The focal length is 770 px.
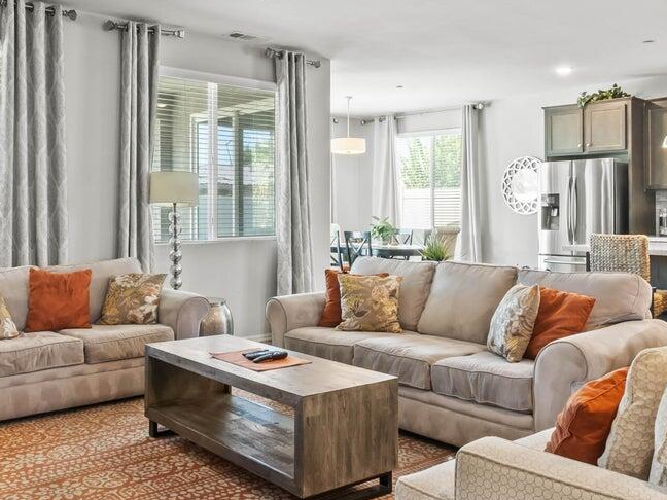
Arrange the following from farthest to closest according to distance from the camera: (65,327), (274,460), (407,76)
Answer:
(407,76), (65,327), (274,460)

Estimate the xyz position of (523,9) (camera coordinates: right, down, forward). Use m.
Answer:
(1.42, -1.80, 5.56)

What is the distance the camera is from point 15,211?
5.32 metres

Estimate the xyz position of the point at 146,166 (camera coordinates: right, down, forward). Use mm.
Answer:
(-1449, -664, 5938)

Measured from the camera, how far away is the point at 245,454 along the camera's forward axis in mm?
3367

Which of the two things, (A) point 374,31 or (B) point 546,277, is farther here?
(A) point 374,31

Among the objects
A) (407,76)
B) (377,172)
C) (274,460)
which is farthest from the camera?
(377,172)

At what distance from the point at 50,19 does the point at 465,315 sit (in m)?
3.60

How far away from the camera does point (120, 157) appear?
589 centimetres

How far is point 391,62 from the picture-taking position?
7646 millimetres

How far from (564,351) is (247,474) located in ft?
5.03

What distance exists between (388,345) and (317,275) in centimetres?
308

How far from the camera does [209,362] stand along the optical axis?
12.1ft

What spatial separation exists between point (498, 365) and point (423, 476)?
5.39ft

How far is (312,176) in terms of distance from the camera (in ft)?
24.1

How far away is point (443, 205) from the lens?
1131 cm

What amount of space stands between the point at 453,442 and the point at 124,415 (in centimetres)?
195

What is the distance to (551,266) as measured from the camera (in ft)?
29.2

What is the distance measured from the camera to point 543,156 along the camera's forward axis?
30.3 ft

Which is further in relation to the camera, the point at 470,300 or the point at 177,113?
the point at 177,113

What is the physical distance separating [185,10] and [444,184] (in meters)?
6.30

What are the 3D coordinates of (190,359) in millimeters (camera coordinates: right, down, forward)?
(-687, 519, 3766)

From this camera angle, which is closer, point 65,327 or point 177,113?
point 65,327
